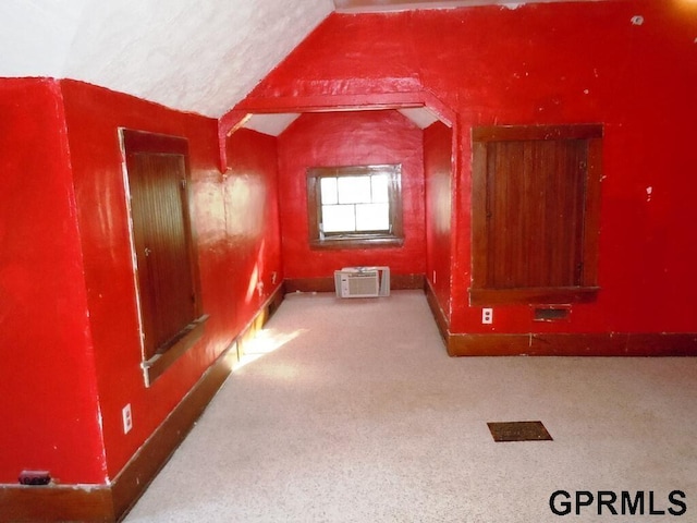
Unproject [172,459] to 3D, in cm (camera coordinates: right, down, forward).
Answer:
(-103, 115, 307)

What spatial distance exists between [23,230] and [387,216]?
5.27 m

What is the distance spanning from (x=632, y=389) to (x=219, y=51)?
11.9 feet

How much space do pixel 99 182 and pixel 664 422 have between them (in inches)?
139

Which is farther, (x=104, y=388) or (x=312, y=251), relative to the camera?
(x=312, y=251)

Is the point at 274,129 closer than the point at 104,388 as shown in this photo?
No

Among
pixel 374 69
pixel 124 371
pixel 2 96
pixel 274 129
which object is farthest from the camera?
pixel 274 129

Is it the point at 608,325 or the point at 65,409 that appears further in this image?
the point at 608,325

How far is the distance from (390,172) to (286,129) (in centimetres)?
147

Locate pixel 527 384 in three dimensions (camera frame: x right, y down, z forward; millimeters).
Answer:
(1350, 923, 3963)

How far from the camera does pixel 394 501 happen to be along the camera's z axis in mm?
2602

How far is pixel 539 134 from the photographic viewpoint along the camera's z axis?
13.8ft

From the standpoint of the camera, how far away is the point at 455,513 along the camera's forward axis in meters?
2.50

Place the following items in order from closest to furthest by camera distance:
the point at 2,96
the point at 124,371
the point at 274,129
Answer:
the point at 2,96
the point at 124,371
the point at 274,129

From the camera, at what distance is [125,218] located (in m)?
2.66

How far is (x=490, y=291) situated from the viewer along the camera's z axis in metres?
4.42

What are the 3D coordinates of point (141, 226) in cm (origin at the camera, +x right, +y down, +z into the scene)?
(-112, -19, 284)

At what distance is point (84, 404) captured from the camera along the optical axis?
2.38 metres

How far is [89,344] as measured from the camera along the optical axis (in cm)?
233

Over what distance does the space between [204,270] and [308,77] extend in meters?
1.77

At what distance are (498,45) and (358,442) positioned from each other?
3196 mm

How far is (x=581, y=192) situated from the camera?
14.1ft

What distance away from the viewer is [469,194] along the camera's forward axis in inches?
172
